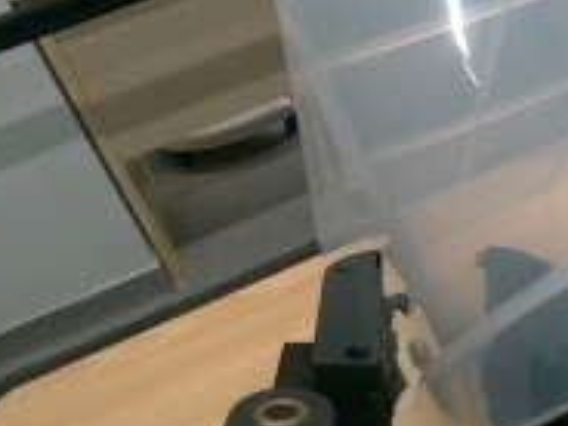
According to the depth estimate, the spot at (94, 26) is 4.4 ft from the camera.
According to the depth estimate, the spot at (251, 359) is 1.5 ft from the camera.
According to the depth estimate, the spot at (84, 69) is 4.4 ft from the camera.
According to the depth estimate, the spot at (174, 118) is 4.7 ft from the camera.
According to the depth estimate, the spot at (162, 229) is 5.1 ft from the camera.
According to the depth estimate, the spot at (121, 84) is 4.5 ft from the camera.
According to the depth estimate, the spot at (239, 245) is 5.4 ft from the camera.
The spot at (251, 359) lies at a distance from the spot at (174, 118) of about 3.5 ft.
